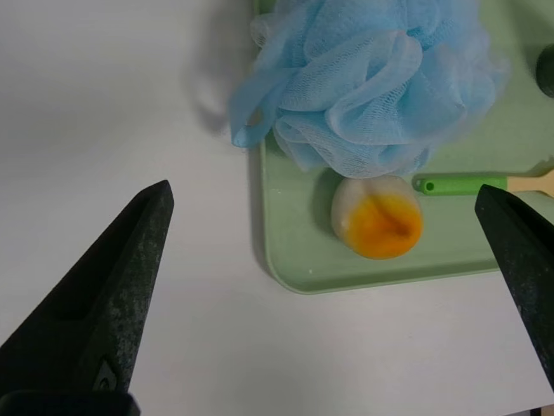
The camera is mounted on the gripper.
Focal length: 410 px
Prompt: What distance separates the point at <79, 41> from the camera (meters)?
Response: ~0.261m.

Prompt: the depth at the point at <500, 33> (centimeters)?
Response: ~33.2cm.

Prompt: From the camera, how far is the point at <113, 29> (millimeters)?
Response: ~265mm.

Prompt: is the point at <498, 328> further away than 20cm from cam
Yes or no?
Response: Yes.

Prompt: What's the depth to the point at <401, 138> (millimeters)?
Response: ~219mm.

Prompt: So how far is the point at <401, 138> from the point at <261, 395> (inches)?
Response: ~8.4in.

